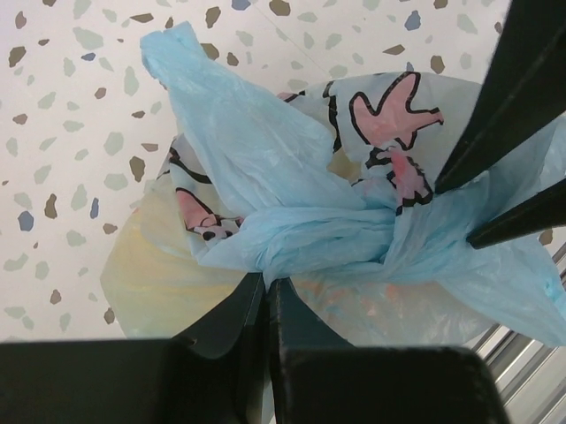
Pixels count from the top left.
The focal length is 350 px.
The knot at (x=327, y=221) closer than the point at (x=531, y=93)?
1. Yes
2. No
2. No
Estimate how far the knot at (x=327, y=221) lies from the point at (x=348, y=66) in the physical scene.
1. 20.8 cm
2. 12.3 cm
1. 20.8 cm
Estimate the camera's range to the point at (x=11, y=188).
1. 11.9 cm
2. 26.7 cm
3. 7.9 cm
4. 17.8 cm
2. 26.7 cm
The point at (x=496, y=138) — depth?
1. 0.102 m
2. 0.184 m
1. 0.102 m
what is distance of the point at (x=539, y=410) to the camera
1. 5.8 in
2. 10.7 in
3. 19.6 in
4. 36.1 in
2. 10.7 in
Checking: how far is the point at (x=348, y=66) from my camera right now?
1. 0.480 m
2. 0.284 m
2. 0.284 m
